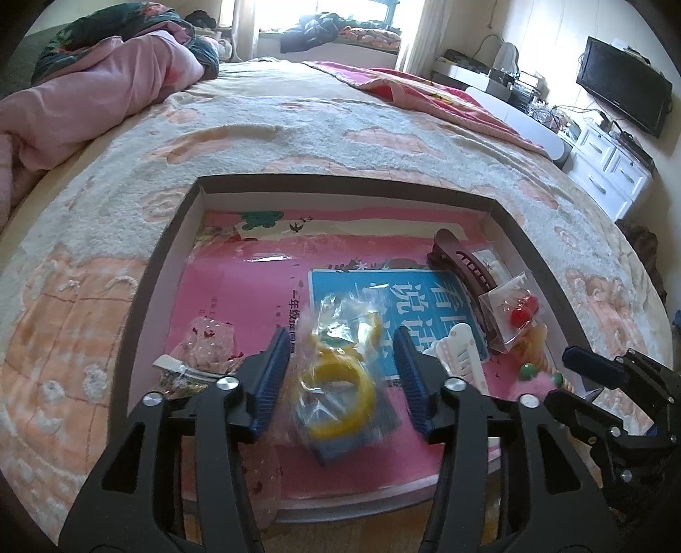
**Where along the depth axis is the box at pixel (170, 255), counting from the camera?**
0.148 metres

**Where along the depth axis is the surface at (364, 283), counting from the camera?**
0.184 metres

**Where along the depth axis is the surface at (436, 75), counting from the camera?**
2.075 metres

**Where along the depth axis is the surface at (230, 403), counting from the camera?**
0.069 metres

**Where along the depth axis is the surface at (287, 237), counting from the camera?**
0.206 metres

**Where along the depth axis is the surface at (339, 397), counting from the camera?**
0.098 metres

